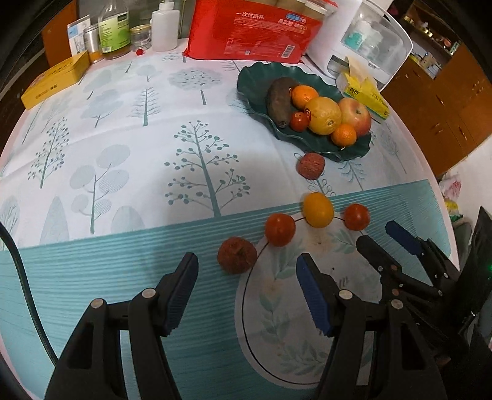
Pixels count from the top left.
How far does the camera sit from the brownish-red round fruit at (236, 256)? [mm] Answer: 140 mm from the camera.
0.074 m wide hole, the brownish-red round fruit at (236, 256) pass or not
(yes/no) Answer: yes
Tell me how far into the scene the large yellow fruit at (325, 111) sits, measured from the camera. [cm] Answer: 20.6 cm from the camera.
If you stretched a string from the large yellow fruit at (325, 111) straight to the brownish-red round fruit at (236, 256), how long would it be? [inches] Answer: Around 8.1 in, point to point.
